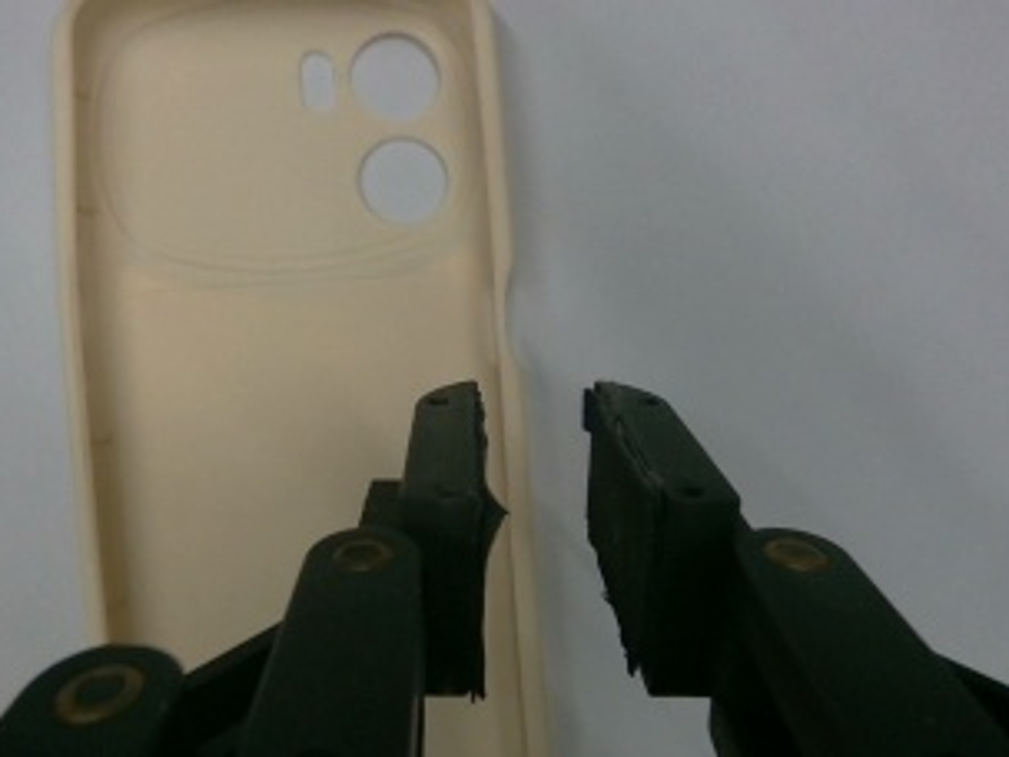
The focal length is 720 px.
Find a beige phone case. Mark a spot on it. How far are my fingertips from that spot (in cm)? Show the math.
Where the fingertips would meet: at (530, 439), depth ≈ 11.2 cm
Beige phone case: at (280, 303), depth ≈ 14.1 cm
Ahead = object depth − fingertip depth = 14.1 − 11.2 = 2.9 cm
Right of the fingertips ≈ -4.6 cm
Down from the fingertips ≈ -2.5 cm
Total distance = √(ahead² + right² + down²) = √(2.9² + (-4.6)² + (-2.5)²) = 6.0 cm
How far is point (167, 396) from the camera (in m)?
0.139
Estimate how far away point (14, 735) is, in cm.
5.4
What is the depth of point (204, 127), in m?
0.141
